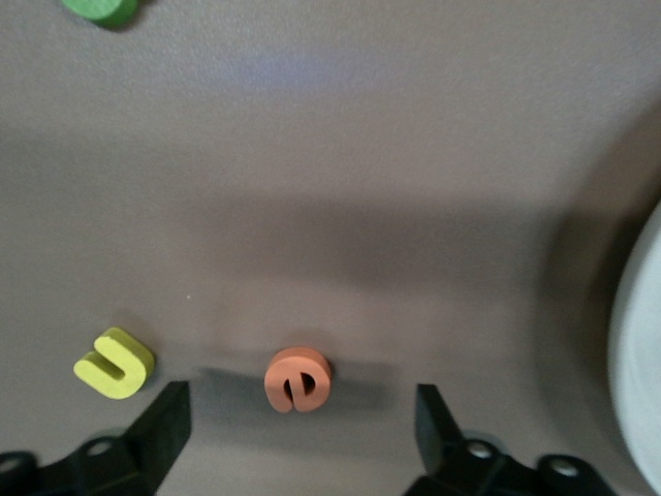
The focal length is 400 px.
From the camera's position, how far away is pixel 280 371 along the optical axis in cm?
15.3

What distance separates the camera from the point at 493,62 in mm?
128

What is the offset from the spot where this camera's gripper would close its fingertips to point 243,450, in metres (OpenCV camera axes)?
(-0.028, 0.026, 0.007)

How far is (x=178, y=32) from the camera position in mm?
126

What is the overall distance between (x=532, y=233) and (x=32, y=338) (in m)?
0.20

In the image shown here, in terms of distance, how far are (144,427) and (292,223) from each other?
0.08 metres

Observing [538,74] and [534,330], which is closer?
[538,74]

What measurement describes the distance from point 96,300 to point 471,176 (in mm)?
146

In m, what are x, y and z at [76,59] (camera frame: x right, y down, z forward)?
(-0.083, -0.062, 0.129)

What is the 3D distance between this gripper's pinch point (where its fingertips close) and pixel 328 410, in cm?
1.1

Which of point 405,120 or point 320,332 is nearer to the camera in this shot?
point 405,120

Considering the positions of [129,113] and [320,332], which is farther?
[320,332]

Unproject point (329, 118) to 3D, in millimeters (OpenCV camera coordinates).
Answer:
(-1, -44, 133)

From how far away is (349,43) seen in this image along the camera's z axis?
0.417 ft

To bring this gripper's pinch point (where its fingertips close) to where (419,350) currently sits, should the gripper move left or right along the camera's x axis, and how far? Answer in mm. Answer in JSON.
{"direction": "right", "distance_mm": 45}

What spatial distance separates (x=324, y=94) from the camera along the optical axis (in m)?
0.13

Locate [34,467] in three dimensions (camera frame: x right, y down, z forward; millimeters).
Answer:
(-78, 57, 103)

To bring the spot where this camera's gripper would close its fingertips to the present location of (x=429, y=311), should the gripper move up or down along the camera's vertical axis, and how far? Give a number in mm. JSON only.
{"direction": "up", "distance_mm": 36}

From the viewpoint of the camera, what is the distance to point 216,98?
132 millimetres

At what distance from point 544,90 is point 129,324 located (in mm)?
171

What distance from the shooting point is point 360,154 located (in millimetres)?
136

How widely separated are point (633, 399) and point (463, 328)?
0.189ft

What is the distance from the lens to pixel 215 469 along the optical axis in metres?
0.17

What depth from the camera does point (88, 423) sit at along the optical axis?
0.549 feet

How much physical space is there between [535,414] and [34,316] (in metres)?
0.20
